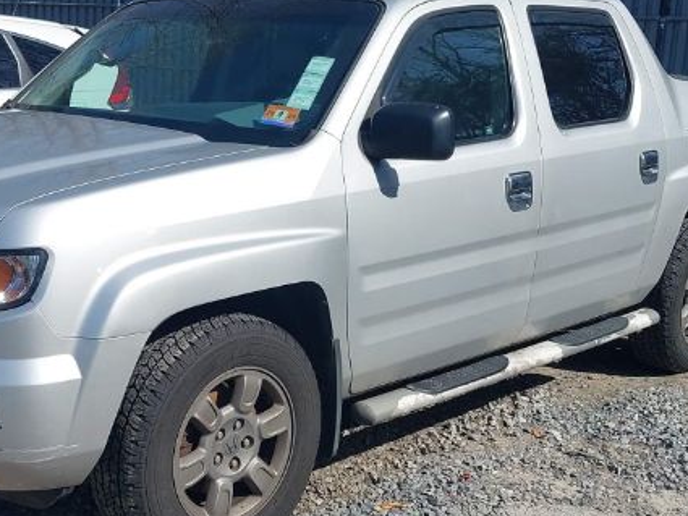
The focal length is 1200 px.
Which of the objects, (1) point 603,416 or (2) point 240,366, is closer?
(2) point 240,366

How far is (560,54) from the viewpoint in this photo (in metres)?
5.28

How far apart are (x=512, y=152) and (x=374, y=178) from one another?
0.82 metres

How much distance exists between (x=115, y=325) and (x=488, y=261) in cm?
177

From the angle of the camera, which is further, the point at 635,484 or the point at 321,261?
the point at 635,484

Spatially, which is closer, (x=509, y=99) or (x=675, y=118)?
(x=509, y=99)

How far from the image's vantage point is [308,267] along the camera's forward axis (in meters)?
3.96

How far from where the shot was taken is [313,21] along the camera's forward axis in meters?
4.58

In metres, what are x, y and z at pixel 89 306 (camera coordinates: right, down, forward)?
(-0.73, 0.14, 3.40)

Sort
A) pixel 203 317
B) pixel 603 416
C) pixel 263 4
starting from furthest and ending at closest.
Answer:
pixel 603 416 > pixel 263 4 > pixel 203 317

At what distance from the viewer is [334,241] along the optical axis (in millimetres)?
4050

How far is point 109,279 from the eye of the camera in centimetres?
344

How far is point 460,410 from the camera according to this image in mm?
5676

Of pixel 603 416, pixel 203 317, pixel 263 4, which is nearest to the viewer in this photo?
pixel 203 317

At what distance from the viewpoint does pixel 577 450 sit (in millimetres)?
5242

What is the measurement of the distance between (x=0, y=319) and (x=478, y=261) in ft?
6.55

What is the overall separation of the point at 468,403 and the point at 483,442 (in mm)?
511

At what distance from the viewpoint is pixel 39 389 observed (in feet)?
10.9

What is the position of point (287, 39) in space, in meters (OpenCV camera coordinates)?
(-0.22, -0.82, 4.55)

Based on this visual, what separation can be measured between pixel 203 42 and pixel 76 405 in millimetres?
1863

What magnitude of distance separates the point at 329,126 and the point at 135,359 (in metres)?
1.12

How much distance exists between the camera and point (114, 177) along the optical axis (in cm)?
366

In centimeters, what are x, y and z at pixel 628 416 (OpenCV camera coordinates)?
(132, 74, 567)
